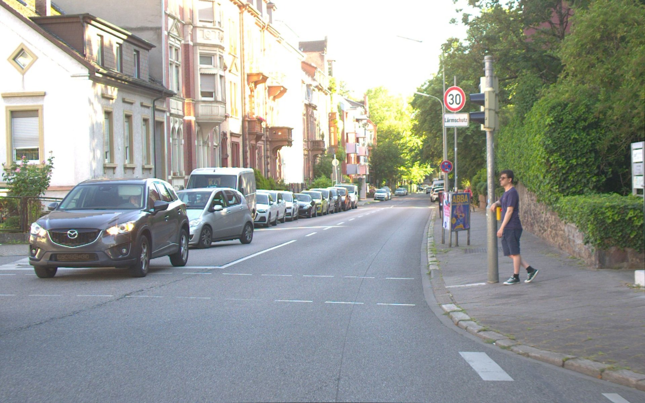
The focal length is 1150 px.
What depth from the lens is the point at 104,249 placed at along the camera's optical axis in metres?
18.2

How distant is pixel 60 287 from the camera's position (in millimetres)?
17209

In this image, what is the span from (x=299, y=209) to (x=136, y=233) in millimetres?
38727

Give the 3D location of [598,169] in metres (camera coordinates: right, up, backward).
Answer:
(5.40, 0.54, -22.38)

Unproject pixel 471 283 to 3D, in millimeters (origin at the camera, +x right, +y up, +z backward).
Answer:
(2338, -1323, -17825)

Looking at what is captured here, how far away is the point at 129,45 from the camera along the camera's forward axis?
155 feet

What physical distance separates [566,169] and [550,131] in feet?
3.29

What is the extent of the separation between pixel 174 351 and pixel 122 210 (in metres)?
8.85

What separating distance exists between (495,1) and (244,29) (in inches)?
1504

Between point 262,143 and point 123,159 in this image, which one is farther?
point 262,143

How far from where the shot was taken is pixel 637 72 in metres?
22.0

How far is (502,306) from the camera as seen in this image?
46.7 ft

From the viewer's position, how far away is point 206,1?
58.4m

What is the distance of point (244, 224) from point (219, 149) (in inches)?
1246

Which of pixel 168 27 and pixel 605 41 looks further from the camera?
pixel 168 27

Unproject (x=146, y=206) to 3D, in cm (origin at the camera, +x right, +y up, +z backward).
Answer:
(-298, -15, -1971)

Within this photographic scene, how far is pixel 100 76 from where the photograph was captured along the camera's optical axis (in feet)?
136

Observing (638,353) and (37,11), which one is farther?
(37,11)

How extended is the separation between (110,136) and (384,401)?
3577cm

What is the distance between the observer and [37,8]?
45463 millimetres

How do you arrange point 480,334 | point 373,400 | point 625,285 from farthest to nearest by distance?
point 625,285 > point 480,334 > point 373,400

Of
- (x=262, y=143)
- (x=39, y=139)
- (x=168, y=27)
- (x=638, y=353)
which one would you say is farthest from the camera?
(x=262, y=143)

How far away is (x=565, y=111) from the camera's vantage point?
22344 millimetres
